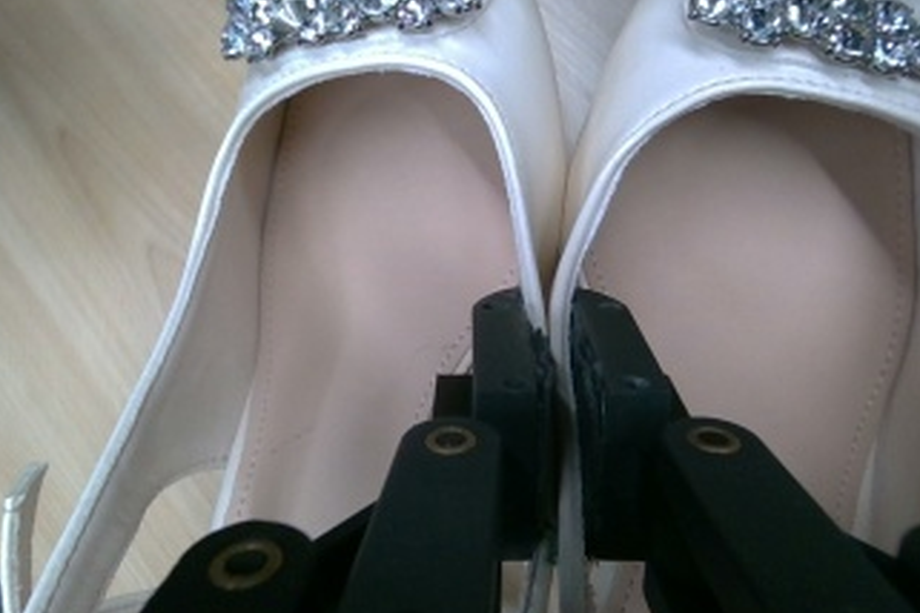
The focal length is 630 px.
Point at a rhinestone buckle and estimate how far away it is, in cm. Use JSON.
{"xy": [353, 1], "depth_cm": 10.1}
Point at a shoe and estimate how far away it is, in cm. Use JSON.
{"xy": [379, 213], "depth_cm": 13.6}
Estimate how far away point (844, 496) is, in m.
0.119
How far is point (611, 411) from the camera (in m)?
0.074
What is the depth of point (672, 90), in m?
0.089
